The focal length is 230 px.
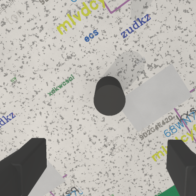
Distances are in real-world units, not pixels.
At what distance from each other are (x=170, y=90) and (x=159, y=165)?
107mm

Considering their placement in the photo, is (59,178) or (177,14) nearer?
(177,14)

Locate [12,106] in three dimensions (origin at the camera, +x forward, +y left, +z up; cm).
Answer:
(29.5, 10.7, -1.1)

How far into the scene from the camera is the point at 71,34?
0.890ft

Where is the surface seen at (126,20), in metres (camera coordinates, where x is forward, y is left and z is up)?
(0.265, -0.034, 0.092)

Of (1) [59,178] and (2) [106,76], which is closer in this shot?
(2) [106,76]

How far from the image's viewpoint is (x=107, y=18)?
266 millimetres

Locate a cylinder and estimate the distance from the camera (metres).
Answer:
(109,96), 0.228 metres

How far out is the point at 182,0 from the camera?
0.845 ft

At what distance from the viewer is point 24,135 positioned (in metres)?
0.304

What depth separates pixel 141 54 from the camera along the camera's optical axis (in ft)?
0.899

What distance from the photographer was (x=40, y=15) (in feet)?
0.877

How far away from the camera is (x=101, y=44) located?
0.273 metres

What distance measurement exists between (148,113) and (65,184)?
0.498ft

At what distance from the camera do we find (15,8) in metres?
0.266

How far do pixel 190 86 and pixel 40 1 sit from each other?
0.684 ft

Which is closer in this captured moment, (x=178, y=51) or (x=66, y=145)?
(x=178, y=51)

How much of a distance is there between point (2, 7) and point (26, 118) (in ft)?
0.440
